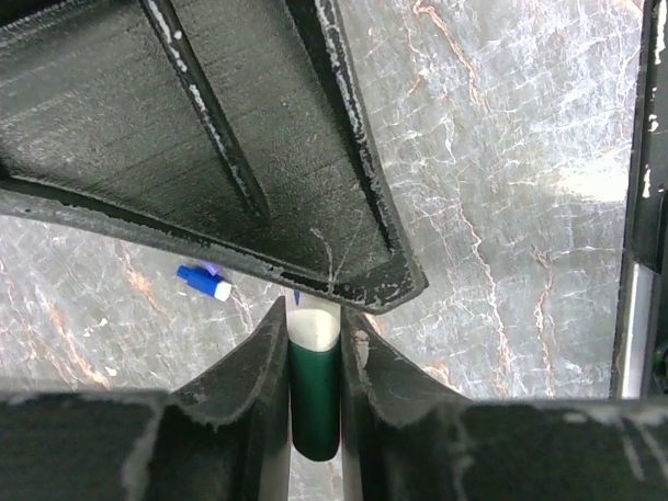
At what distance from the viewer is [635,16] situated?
241 mm

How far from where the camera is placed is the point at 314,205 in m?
0.093

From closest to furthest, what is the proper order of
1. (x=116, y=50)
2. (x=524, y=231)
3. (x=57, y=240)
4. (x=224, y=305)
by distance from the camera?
(x=116, y=50)
(x=524, y=231)
(x=224, y=305)
(x=57, y=240)

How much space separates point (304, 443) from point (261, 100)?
82mm

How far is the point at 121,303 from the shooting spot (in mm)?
379

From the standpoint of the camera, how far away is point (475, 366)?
12.48 inches

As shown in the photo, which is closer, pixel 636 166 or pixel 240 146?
pixel 240 146

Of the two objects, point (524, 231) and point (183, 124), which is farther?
point (524, 231)

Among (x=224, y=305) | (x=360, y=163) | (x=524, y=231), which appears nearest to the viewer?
(x=360, y=163)

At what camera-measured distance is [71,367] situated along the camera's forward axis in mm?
415

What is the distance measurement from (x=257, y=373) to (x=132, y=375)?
360mm

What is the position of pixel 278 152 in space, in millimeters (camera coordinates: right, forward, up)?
(-10, 87, 18)

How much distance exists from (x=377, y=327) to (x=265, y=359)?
9.44 inches

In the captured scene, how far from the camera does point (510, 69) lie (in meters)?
0.261

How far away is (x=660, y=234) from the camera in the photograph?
262 millimetres

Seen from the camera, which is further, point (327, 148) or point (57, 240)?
point (57, 240)

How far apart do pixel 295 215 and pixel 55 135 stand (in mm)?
43

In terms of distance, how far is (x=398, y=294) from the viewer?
10.6cm

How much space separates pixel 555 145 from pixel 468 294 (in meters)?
0.102

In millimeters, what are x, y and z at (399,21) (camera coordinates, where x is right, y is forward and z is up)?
(37, 268, 130)

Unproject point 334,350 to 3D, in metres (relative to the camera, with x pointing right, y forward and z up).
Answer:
(0.000, 0.110, -0.023)

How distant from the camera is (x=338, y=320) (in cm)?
11.4

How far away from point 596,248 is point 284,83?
0.254m
